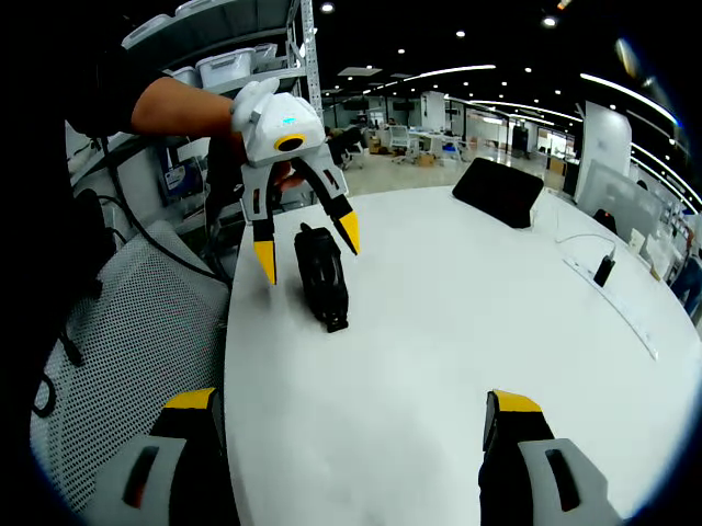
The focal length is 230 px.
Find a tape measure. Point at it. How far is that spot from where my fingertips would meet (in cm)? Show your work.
Where the fingertips would meet: pixel (360, 383), depth ~ 12.5 cm
Tape measure: pixel (323, 274), depth ~ 23.8 cm
Ahead = object depth - fingertip depth = 23.8 - 12.5 = 11.3 cm
Right of the fingertips ~ -3.6 cm
Down from the fingertips ~ -6.5 cm
Distance = sqrt(ahead**2 + right**2 + down**2) = sqrt(11.3**2 + (-3.6)**2 + (-6.5)**2) = 13.5 cm
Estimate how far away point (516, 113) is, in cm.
347.7
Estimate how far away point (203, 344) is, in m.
0.236
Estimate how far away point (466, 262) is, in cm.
32.6
